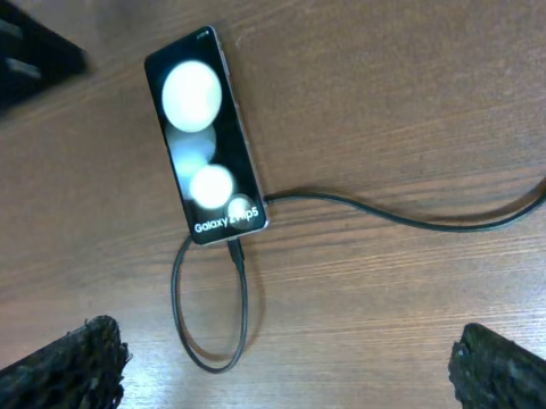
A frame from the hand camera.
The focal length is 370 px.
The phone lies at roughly 30 cm from the camera.
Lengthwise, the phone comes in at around 17 cm.
